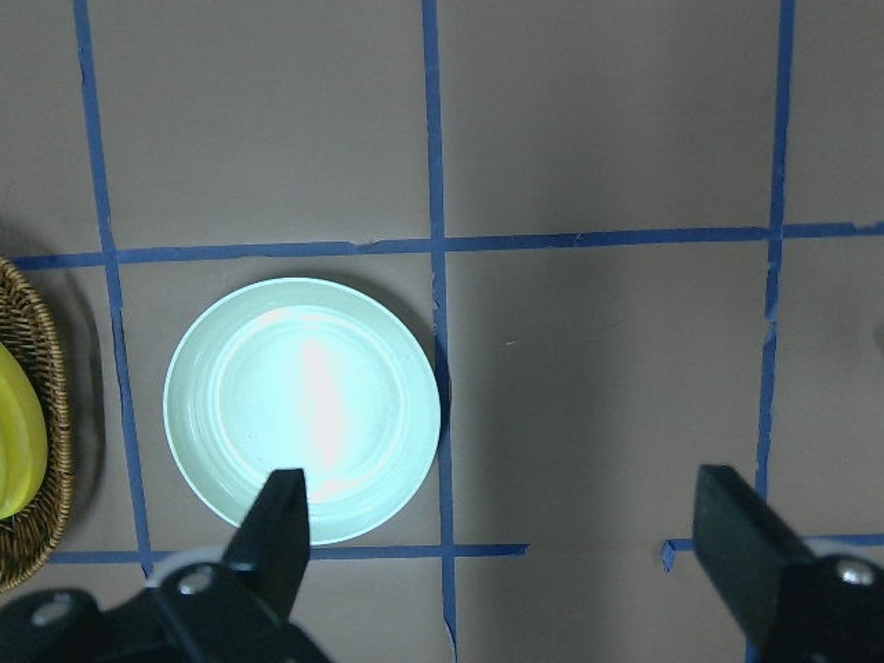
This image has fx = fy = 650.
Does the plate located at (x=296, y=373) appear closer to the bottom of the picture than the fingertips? No.
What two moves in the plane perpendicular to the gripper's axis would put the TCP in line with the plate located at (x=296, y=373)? 133 millimeters to the left and 58 millimeters down.
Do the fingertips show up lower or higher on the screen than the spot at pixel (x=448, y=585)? Higher.
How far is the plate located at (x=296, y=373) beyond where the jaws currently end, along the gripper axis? Approx. 303 millimeters.
